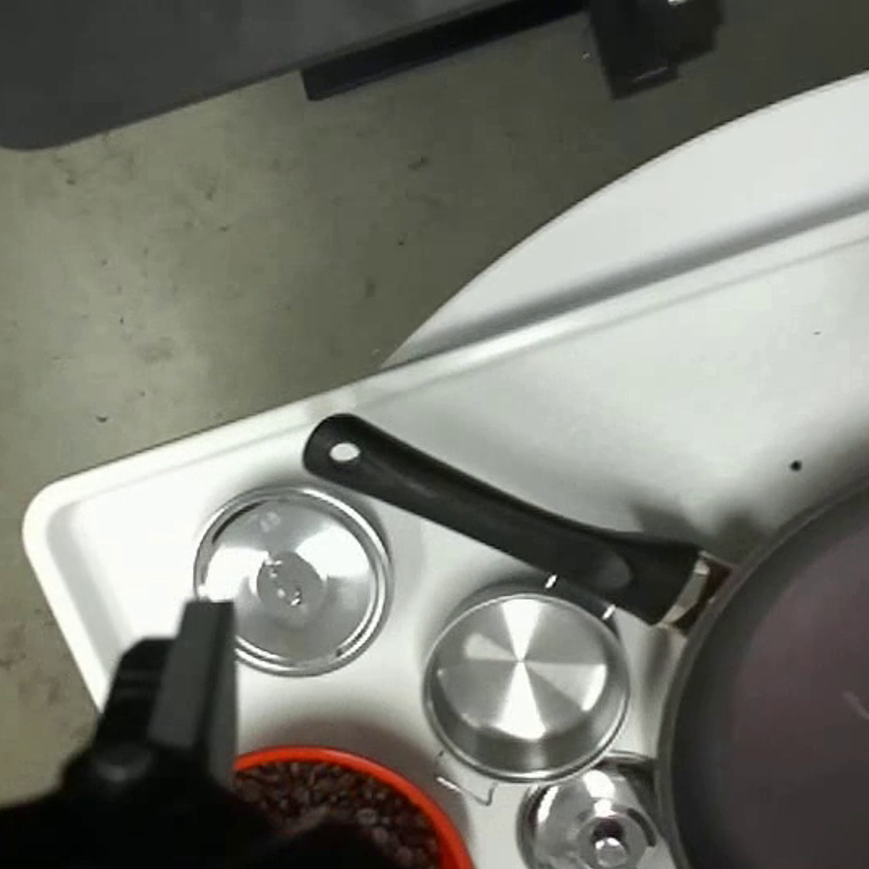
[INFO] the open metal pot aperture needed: 10.1 centimetres
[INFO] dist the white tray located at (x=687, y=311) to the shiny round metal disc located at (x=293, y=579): 22.5 centimetres
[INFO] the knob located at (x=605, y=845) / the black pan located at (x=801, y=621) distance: 15.2 centimetres
